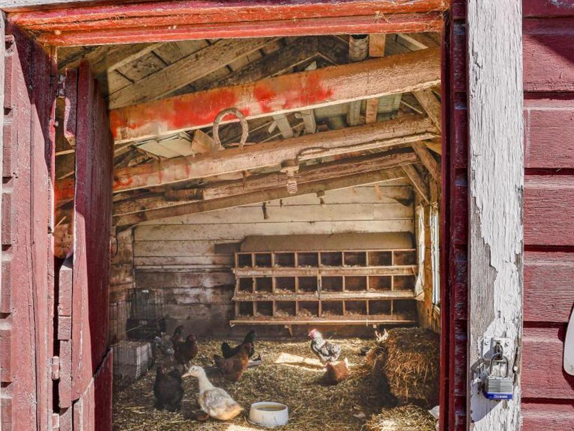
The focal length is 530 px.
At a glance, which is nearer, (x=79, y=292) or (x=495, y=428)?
(x=495, y=428)

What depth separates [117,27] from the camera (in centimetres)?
176

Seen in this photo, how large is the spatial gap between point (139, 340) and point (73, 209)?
7.27 m

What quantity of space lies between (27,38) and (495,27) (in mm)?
1431

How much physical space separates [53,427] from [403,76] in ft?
9.28

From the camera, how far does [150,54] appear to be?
361 centimetres

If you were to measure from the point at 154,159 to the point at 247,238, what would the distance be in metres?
4.19

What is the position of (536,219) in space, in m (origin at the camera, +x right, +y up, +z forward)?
(0.70, -0.02, 1.58)

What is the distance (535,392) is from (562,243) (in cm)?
43

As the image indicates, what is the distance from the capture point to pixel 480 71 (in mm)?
1577

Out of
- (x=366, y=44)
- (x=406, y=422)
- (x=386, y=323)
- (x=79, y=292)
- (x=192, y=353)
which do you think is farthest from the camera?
(x=386, y=323)

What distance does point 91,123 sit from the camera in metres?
2.21

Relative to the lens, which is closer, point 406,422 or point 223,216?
point 406,422

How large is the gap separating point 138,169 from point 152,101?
7.86ft

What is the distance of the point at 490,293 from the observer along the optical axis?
59.5 inches

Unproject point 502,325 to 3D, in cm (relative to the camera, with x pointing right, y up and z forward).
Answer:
(59, -31, 150)

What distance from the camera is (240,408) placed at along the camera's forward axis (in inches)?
243

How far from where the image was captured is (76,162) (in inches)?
82.1

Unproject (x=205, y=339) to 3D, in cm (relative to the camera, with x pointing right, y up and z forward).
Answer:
(-159, -238, 991)

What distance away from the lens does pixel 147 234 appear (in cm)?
1030

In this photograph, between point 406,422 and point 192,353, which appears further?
point 192,353

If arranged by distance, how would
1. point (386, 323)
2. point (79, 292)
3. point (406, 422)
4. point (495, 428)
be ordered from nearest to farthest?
point (495, 428)
point (79, 292)
point (406, 422)
point (386, 323)

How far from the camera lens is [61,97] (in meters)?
2.02
